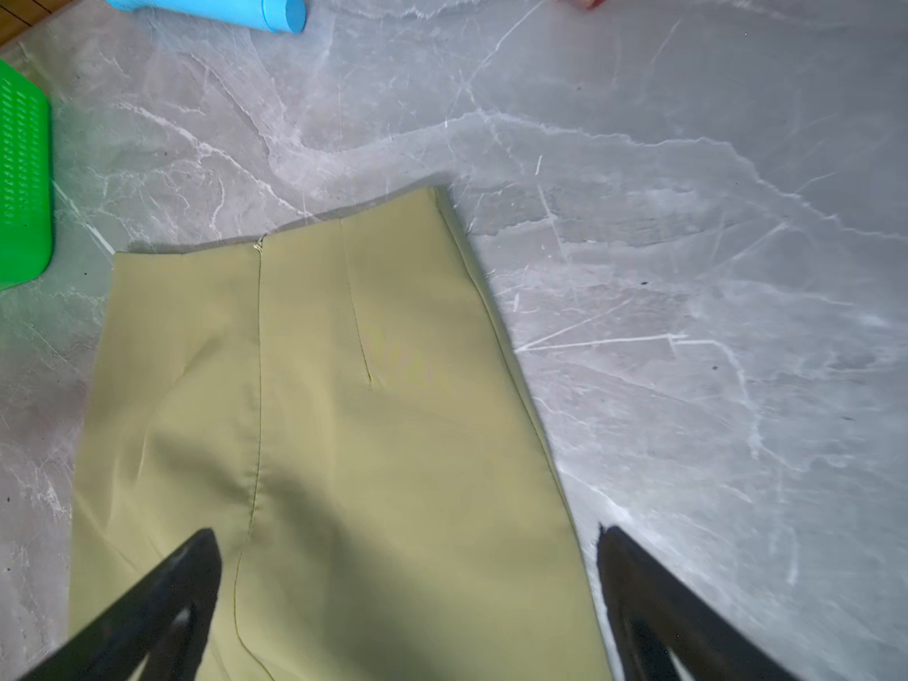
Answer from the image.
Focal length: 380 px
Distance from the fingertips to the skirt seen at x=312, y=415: 202 mm.
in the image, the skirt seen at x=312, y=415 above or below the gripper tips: Above.
